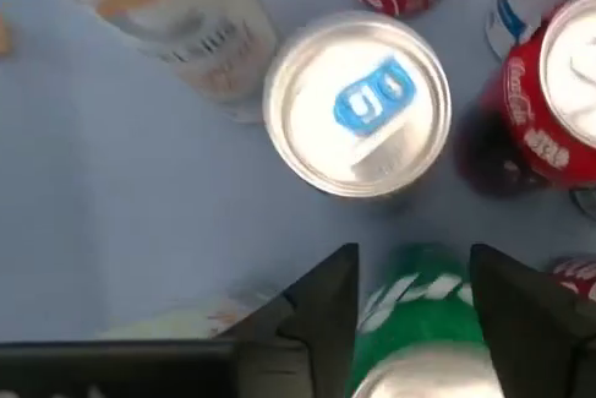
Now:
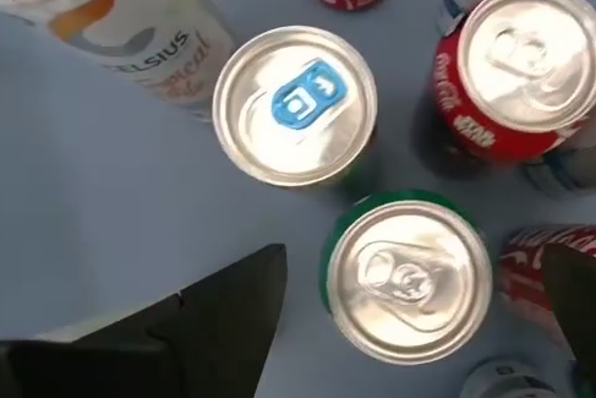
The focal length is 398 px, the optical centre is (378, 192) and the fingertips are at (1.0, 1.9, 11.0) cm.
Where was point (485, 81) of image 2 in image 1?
[564, 95]
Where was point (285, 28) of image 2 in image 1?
[356, 22]
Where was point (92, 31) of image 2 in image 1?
[138, 12]
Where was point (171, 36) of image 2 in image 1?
[220, 26]
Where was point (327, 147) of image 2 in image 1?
[391, 157]
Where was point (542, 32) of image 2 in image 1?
out of view
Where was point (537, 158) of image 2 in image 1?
out of view
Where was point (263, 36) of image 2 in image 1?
[330, 27]
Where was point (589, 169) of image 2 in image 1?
out of view
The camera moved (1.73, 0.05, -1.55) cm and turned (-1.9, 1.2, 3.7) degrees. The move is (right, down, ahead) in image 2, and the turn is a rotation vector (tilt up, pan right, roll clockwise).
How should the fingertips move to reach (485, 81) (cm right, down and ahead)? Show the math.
Same point in image 1: (564, 95)
Lens distortion: small
Without the rotation = (564, 95) rotated by (1.9, -1.2, -3.7) degrees = (549, 70)
Shift in x = 549 − 485 = 64 px
Pixels from centre = 549 − 378 = 171 px
Depth = (focal length × move right − pixels from centre × move ahead) / shift = (398 × 1.73 − 171 × (-1.55)) / 64 = (688.54 − (-265.05)) / 64 = 953.59 / 64 = 14.9 cm
Right of the camera = (x − centre x) × depth / focal length = (485 − 378) × 14.9 / 398 = 4.0 cm
Down from the camera = (y − centre y) × depth / focal length = (81 − 192) × 14.9 / 398 = -4.2 cm
From the fingertips = (right, down, depth) − fingertips = (4.0, -4.2, 14.9) − (1.0, 1.9, 11.0) = (3.0, -6.1, 3.9) cm
Would closing now pinch that exact spot? no
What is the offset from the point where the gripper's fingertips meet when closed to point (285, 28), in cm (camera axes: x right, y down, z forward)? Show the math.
Same point in image 1: (356, 22)
Lens distortion: small
Without the rotation = (356, 22) rotated by (1.9, -1.2, -3.7) degrees = (336, 8)
Shift in x = 336 − 285 = 51 px
Pixels from centre = 336 − 378 = -42 px
Depth = (focal length × move right − pixels from centre × move ahead) / shift = (398 × 1.73 − (-42) × (-1.55)) / 51 = (688.54 − 65.1) / 51 = 623.44 / 51 = 12.2 cm
Right of the camera = (x − centre x) × depth / focal length = (285 − 378) × 12.2 / 398 = -2.9 cm
Down from the camera = (y − centre y) × depth / focal length = (28 − 192) × 12.2 / 398 = -5.0 cm
From the fingertips = (right, down, depth) − fingertips = (-2.9, -5.0, 12.2) − (1.0, 1.9, 11.0) = (-3.9, -6.9, 1.2) cm
Would closing now pinch that exact spot? no
